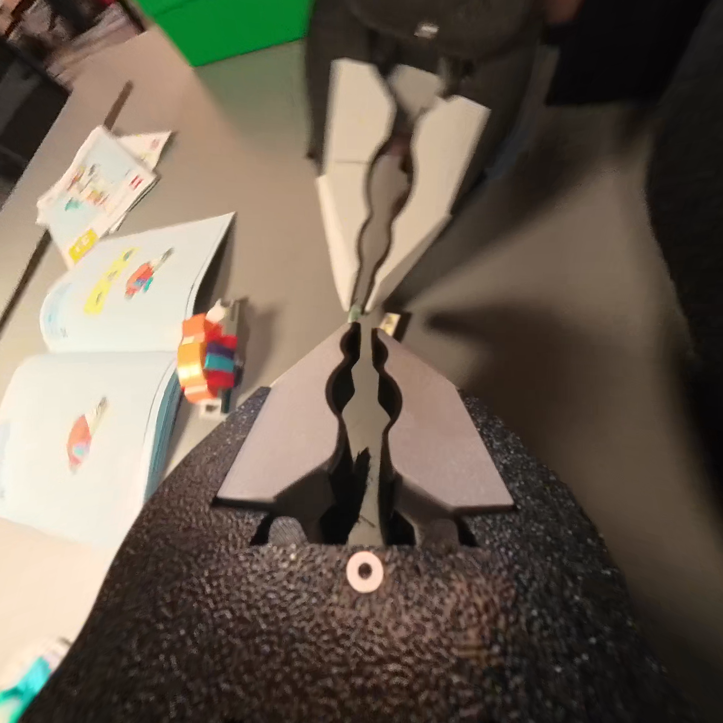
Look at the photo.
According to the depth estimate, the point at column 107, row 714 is 1.4 inches from the camera.
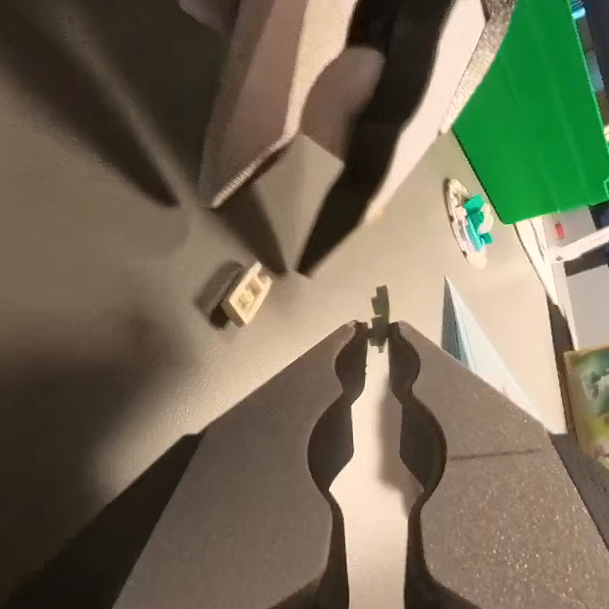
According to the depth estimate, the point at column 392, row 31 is 7.3 inches from the camera.
